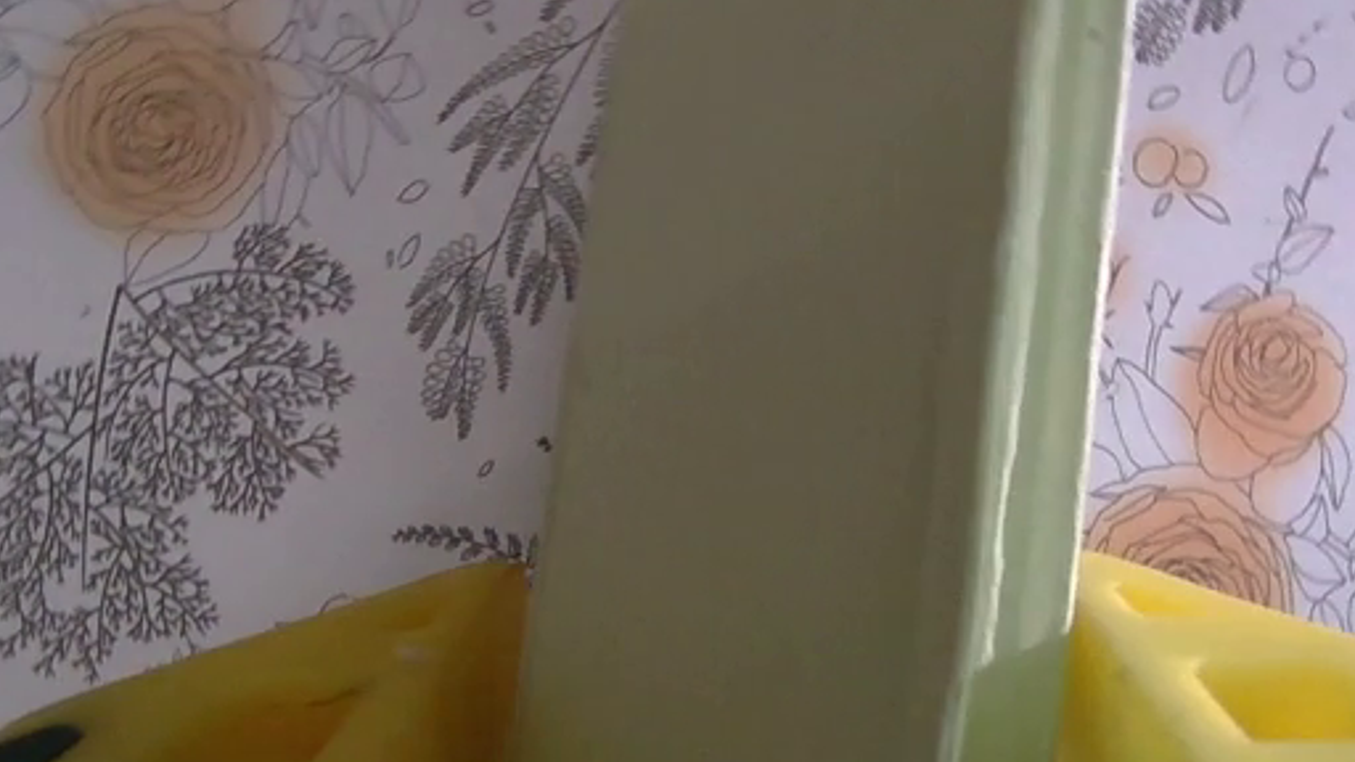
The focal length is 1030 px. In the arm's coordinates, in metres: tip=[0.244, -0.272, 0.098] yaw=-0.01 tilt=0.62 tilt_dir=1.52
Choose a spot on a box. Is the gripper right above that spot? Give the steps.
Box: at (832, 231)
Spot straight below the gripper: (780, 609)
Gap right in the image ≈ 0.003 m
Gap up in the image ≈ 0.029 m
Image right, in the arm's axes = (cos(yaw), sin(yaw)) = (cos(-0.01), sin(-0.01)) = (1.000, -0.010)
Image up, in the arm's axes = (-sin(yaw), cos(yaw)) = (0.010, 1.000)
Move = gap right × image right + gap up × image up = 0.003 × (1.000, -0.010) + 0.029 × (0.010, 1.000) = (0.003, 0.029) m
Target = tip + move = (0.244, -0.272) + (0.003, 0.029) = (0.247, -0.243) m
Length of the move = √(0.003² + 0.029²) = 0.029 m
Lined up (within 0.02 m)? 0.029 ≥ 0.02, so no
